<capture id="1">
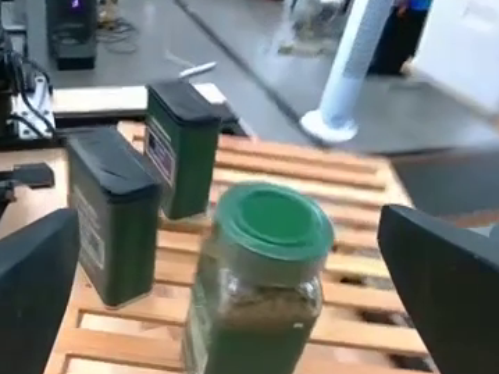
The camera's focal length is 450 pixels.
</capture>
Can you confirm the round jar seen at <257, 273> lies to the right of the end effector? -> yes
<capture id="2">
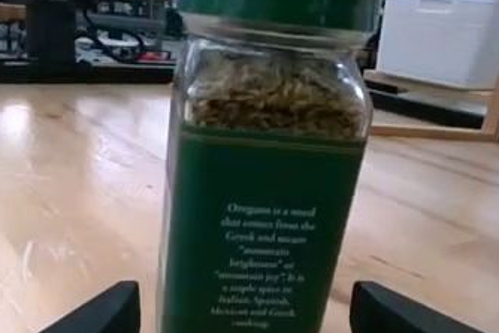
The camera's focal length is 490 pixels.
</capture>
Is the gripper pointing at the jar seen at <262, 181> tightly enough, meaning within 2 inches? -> yes
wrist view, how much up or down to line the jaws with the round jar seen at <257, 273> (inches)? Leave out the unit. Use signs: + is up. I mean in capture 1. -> -1.5
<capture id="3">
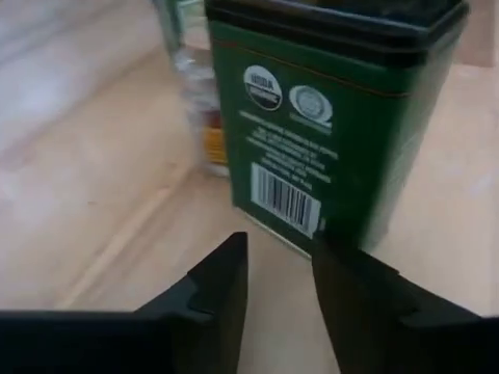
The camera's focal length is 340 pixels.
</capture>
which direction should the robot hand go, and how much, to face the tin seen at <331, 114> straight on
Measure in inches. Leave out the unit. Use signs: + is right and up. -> (0.4, 1.8)
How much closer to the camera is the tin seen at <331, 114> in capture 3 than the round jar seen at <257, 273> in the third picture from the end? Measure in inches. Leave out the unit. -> 3.3
